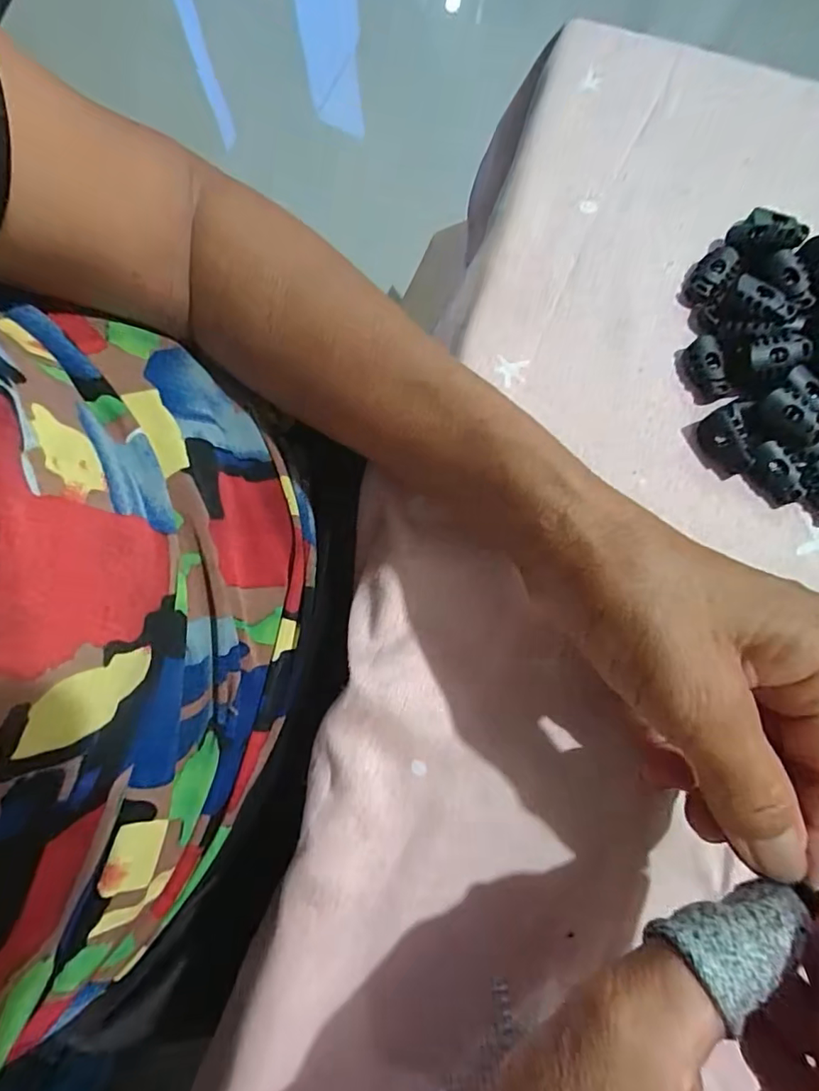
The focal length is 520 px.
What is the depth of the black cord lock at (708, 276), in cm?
24.7
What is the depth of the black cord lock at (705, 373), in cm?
23.8
